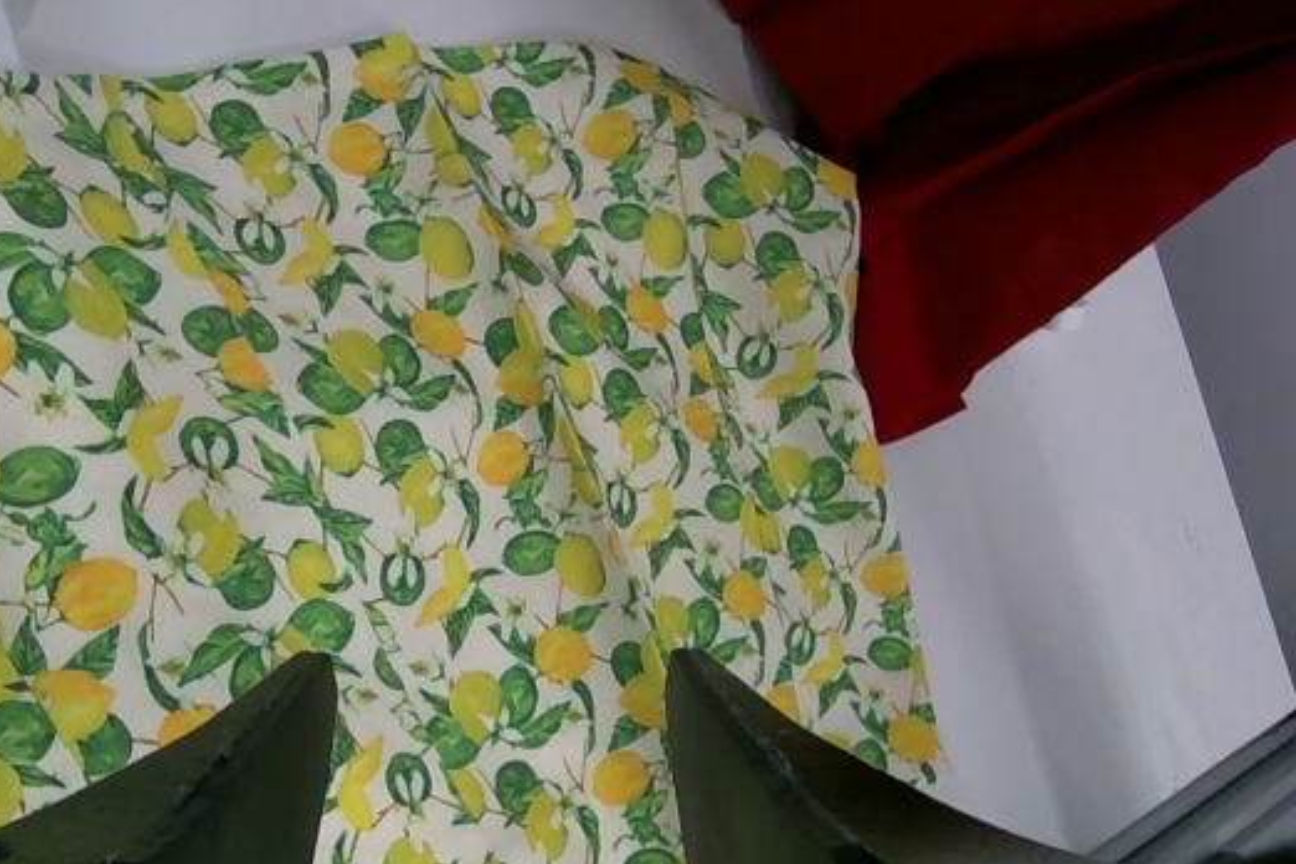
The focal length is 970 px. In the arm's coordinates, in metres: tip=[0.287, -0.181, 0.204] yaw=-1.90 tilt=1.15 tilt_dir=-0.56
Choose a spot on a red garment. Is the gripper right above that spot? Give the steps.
Red garment: at (1034, 110)
Going straight down, the gripper lands at: (255, 713)
Offset right in the image ≈ 0.289 m
Offset up in the image ≈ 0.247 m
Image right, in the arm's axes = (cos(yaw), sin(yaw)) = (cos(-1.90), sin(-1.90)) = (-0.323, -0.946)
Image up, in the arm's axes = (-sin(yaw), cos(yaw)) = (0.946, -0.323)
Move = offset right · image right + offset up · image up = 0.289 · (-0.323, -0.946) + 0.247 · (0.946, -0.323) = (0.140, -0.353) m
New position = tip + move = (0.287, -0.181) + (0.140, -0.353) = (0.427, -0.534) m
Distance to move = √(0.140² + (-0.353)²) = 0.380 m
Lined up (within 0.02 m)? 0.380 ≥ 0.02, so no
